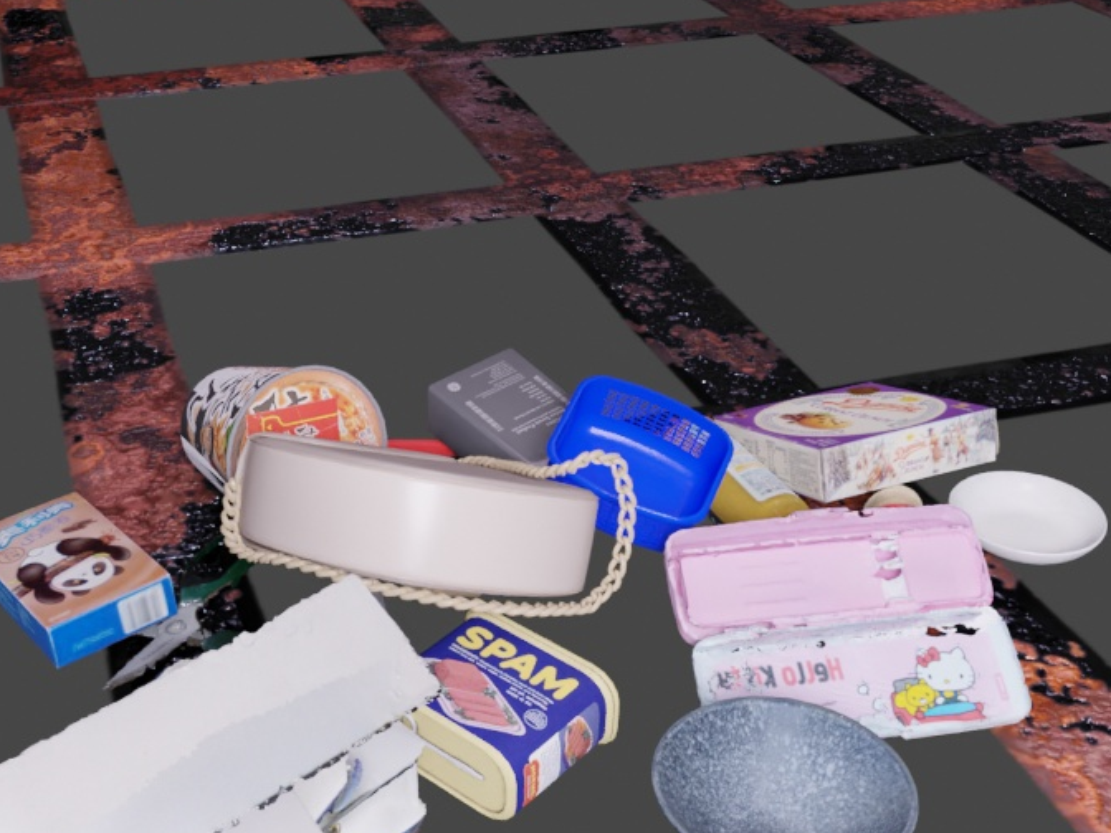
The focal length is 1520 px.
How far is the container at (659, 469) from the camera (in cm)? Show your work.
Opposite edges: (550, 433), (713, 502)
True size ≈ 12.0 cm
Size in the image = √((713 − 550)² + (502 − 433)²) = 177 px
Depth = focal length × true size ÷ size in the image = 1520 × 12.0 ÷ 177 = 103.1 cm
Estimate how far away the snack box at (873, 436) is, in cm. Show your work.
Opposite edges: (762, 464), (996, 410)
True size ≈ 17.5 cm
Size in the image = √((996 − 762)² + (464 − 410)²) = 240 px
Depth = focal length × true size ÷ size in the image = 1520 × 17.5 ÷ 240 = 110.8 cm
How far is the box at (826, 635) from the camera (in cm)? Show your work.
Opposite edges: (676, 621), (1004, 621)
True size ≈ 20.2 cm
Size in the image = 1004 − 676 = 328 px
Depth = focal length × true size ÷ size in the image = 1520 × 20.2 ÷ 328 = 93.6 cm
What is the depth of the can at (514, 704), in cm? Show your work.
Opposite edges: (436, 642), (611, 742)
True size ≈ 11.7 cm
Size in the image = √((611 − 436)² + (742 − 642)²) = 202 px
Depth = focal length × true size ÷ size in the image = 1520 × 11.7 ÷ 202 = 88.0 cm
